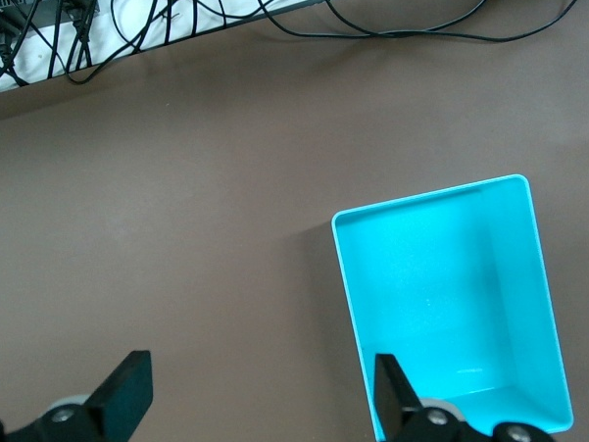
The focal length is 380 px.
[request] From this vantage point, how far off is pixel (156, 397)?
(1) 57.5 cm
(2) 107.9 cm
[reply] (1)
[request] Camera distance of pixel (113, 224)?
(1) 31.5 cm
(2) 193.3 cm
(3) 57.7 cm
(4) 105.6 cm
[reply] (3)
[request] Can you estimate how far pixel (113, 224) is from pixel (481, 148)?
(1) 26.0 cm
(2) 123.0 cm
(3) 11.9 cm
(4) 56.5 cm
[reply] (4)
